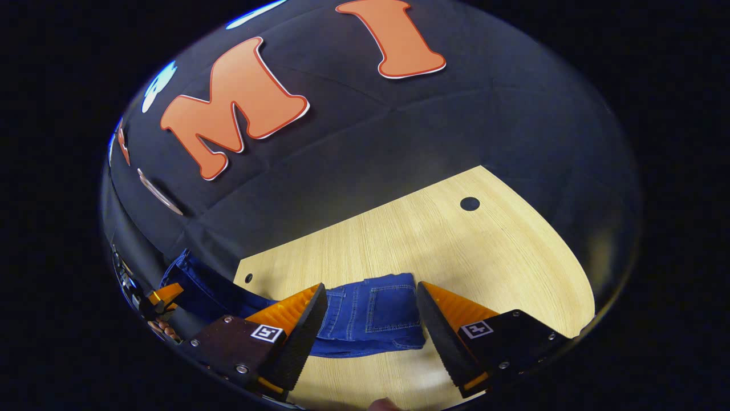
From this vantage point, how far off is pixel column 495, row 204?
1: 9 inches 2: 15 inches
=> 2
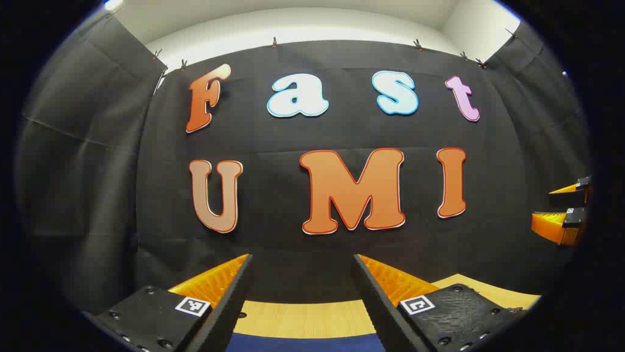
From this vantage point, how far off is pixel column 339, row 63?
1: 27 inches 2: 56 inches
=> 1
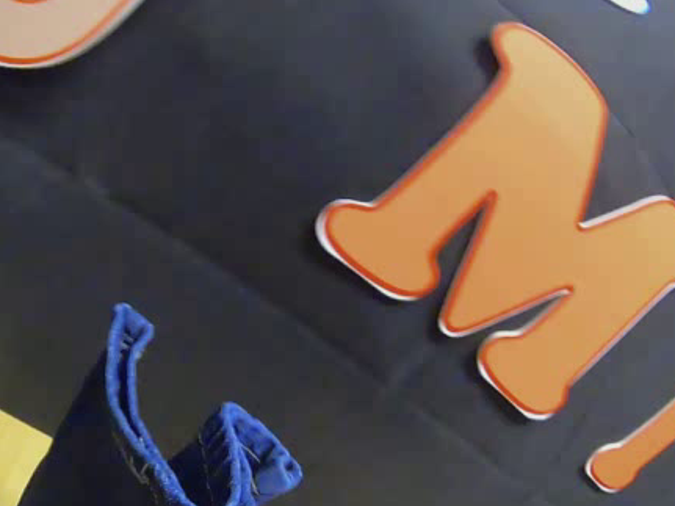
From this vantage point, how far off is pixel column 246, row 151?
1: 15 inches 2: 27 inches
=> 1
